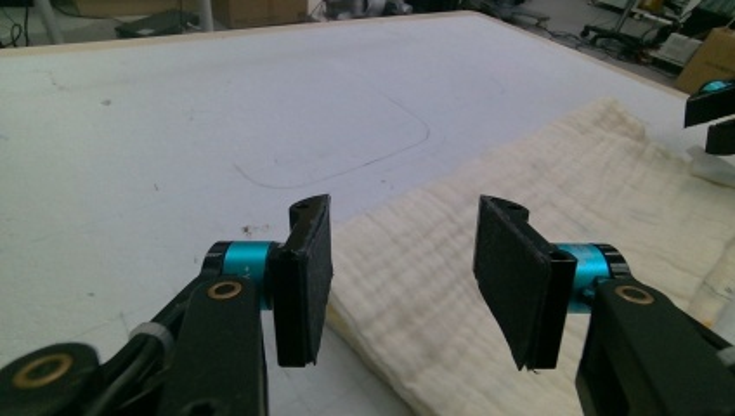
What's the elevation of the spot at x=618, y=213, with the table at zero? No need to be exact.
around 0 in
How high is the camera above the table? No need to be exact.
around 5 in
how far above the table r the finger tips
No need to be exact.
around 2 in
